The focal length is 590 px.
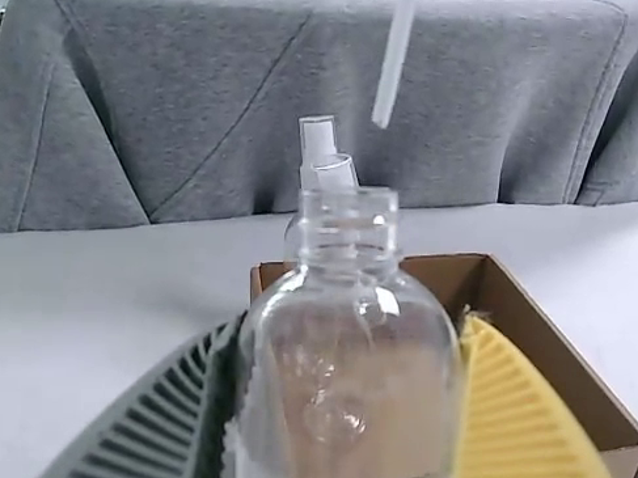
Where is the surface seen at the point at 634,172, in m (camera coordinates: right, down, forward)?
(0.285, -0.060, 0.534)

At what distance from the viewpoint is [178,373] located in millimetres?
99

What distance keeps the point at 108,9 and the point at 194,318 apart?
233 mm

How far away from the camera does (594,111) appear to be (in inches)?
19.81

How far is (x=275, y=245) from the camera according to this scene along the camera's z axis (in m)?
0.485

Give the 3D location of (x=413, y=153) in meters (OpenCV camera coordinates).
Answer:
(0.084, -0.075, 0.520)

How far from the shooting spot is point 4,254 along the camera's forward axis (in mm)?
464

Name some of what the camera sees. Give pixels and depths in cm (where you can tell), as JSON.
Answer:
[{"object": "clear open-necked bottle", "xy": [347, 418]}, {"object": "grey-covered chair", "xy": [290, 91], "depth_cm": 47.6}]

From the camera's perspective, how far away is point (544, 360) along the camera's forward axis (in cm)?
33.0

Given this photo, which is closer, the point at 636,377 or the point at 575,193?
the point at 636,377

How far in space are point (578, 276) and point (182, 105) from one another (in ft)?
1.100

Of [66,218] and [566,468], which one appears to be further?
[66,218]

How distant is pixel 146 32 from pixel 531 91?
0.319m

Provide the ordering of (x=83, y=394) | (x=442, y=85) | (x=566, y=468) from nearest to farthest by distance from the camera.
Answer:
(x=566, y=468)
(x=83, y=394)
(x=442, y=85)

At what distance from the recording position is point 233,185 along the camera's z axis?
0.513 m

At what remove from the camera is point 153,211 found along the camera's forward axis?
1.697ft

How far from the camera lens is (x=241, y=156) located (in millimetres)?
500

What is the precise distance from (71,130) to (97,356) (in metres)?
0.187
